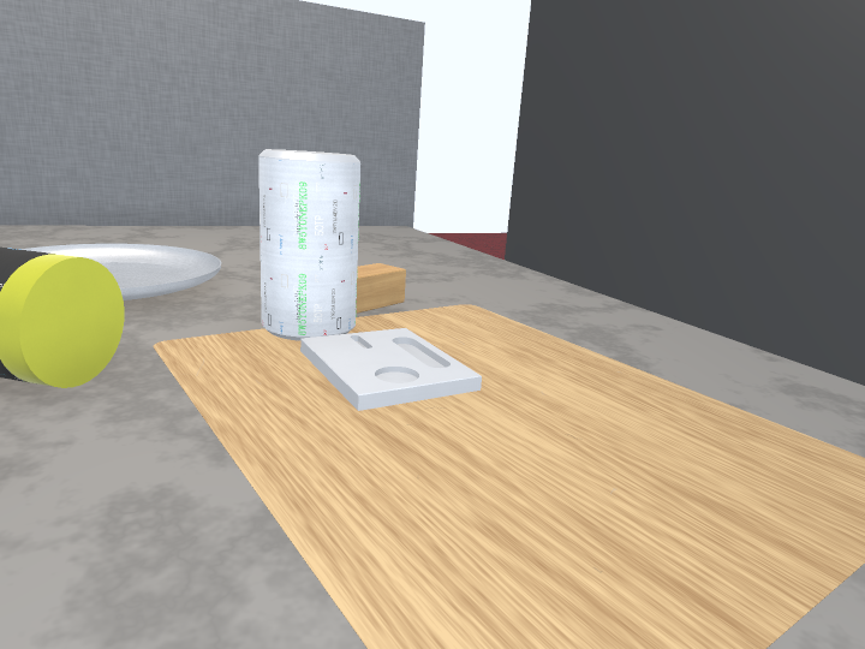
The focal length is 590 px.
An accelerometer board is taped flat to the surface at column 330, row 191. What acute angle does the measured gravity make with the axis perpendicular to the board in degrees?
90

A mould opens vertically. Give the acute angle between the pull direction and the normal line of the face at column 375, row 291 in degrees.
90

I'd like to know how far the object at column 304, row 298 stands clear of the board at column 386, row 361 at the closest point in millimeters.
12

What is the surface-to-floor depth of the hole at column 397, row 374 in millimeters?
3

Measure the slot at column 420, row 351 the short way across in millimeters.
16

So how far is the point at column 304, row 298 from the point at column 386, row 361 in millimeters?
79

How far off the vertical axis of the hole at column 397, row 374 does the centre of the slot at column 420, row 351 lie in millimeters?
42

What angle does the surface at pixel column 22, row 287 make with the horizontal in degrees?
46

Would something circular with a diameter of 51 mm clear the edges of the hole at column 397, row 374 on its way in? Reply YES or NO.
NO.

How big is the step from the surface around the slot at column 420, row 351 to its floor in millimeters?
5

